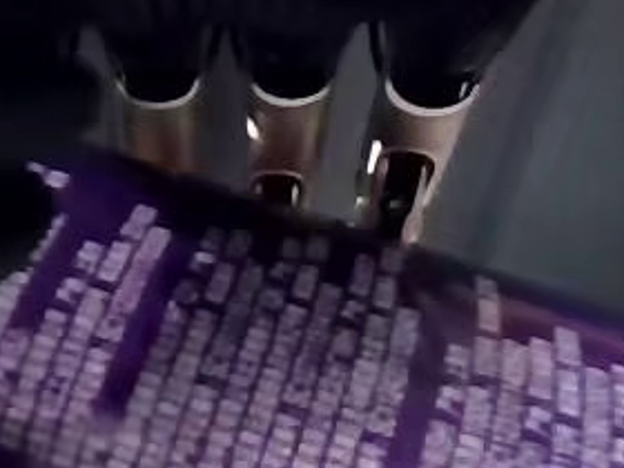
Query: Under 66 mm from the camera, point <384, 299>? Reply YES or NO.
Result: NO
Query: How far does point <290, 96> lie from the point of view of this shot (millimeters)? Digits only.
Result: 131
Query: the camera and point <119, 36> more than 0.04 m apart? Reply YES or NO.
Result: YES
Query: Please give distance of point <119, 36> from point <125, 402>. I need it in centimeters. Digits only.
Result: 5.9
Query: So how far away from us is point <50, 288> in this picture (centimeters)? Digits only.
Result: 8.8
